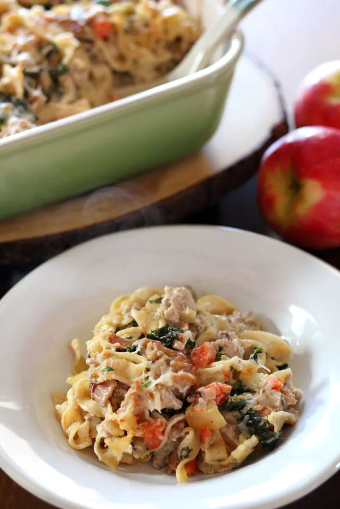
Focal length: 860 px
measured distance the diced carrot at 153,433 to the green leafy vegetable at 260,428 - 63 millimeters
the diced carrot at 153,433 observed depth - 487 millimeters
the green leafy vegetable at 260,428 distance from viewpoint - 498 millimeters
the spot at pixel 101,210 range from camera - 657 millimeters
the spot at pixel 276,152 depth beyond the spot at pixel 128,376 - 164 millimeters
the spot at pixel 201,394 depth value - 499 millimeters
